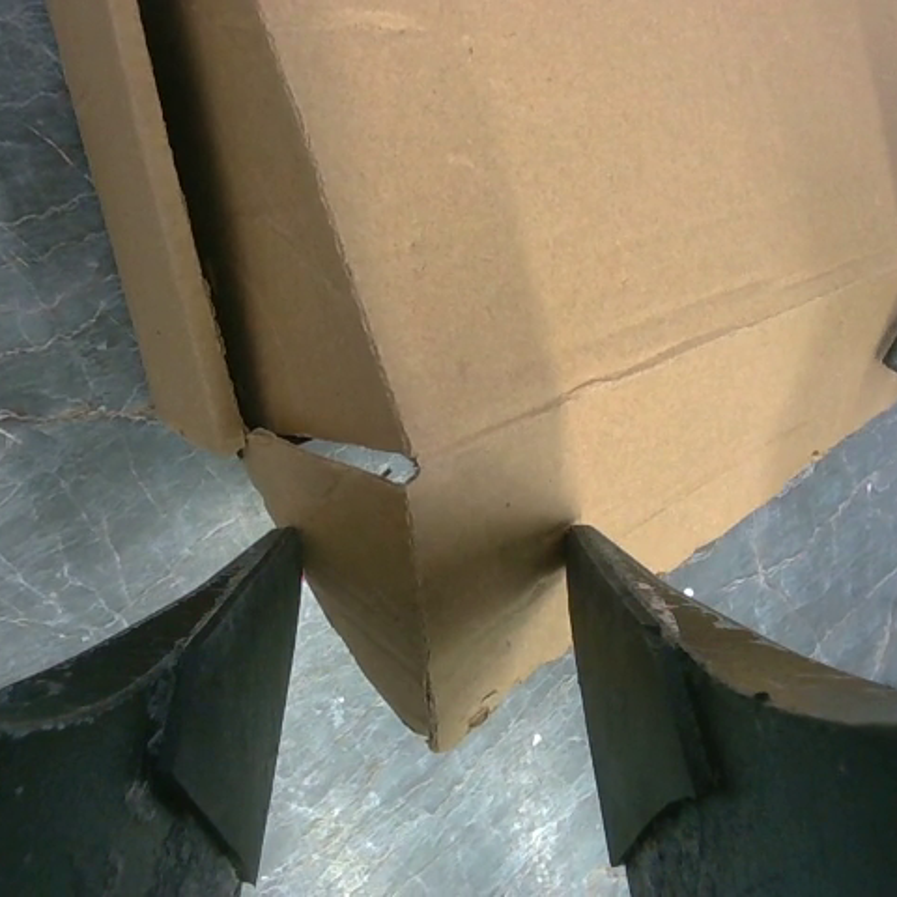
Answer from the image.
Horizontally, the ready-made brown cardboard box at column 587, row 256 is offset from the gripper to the right.
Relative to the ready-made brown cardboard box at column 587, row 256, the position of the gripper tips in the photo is lower.
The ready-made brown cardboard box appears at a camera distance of 5.3 inches.
